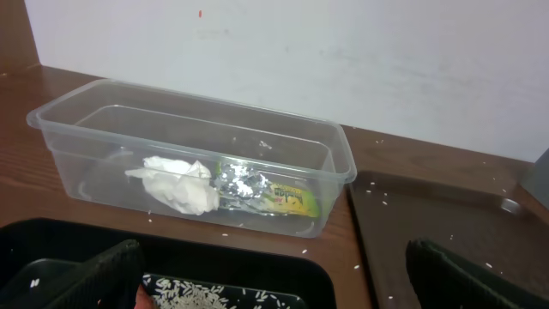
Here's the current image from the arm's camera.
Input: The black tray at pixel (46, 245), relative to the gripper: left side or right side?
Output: left
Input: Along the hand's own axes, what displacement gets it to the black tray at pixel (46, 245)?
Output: left by 7.8 in / down by 4.0 in / forward by 4.3 in
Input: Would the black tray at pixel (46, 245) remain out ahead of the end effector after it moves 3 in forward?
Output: yes
